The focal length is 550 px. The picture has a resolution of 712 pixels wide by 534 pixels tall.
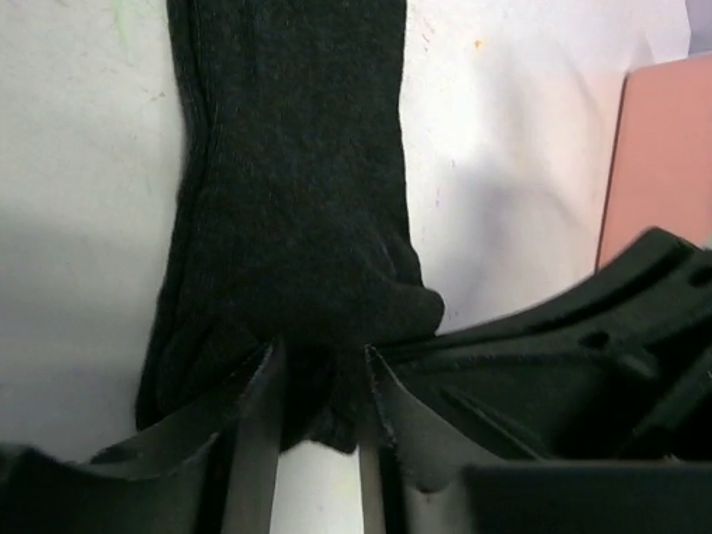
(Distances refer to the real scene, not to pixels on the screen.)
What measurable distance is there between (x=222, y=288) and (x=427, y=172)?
112 millimetres

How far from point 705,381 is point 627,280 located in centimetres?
3.8

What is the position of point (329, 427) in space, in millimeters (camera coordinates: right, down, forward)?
(-9, 52, 174)

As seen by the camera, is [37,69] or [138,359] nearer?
[37,69]

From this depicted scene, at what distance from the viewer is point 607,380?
16.0cm

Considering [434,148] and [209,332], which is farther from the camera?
[434,148]

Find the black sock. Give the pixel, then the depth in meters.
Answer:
(294, 159), 0.158 meters

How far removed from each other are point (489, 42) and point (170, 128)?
177 millimetres

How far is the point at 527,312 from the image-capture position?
0.183 metres

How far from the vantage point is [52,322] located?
4.42 inches

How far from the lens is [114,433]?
12.5 cm

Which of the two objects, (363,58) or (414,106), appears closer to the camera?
(363,58)

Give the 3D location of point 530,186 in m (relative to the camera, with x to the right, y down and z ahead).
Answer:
(0.097, -0.045, 0.311)

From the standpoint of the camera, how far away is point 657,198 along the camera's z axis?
0.415 meters

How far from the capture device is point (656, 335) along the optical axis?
15.0 centimetres

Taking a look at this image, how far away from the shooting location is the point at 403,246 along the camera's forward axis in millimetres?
199

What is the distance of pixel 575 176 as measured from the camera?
372mm
